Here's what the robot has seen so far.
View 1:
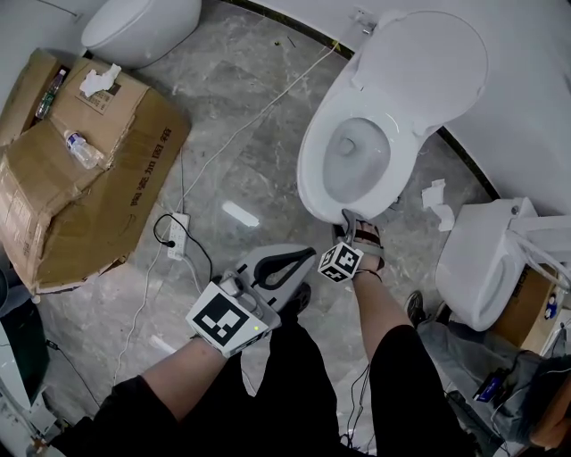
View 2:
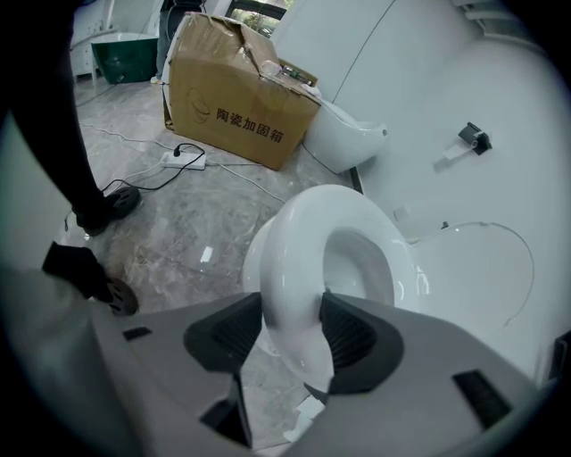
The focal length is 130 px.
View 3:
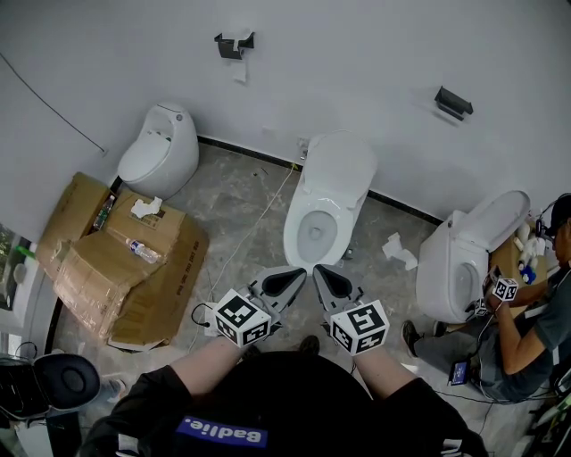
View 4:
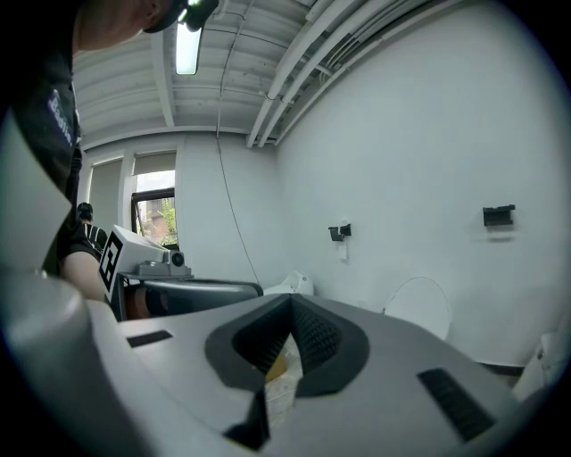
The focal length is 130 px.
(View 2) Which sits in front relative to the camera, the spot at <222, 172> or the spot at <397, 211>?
The spot at <222, 172>
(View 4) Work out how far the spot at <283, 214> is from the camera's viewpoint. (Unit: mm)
About 2065 millimetres
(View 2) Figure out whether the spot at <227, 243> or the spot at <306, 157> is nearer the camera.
The spot at <227, 243>
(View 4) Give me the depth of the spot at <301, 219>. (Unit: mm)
About 1708 millimetres
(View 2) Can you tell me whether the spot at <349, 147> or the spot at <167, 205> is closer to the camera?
The spot at <167, 205>
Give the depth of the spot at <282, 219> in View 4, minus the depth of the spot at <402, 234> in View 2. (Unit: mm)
1336 millimetres
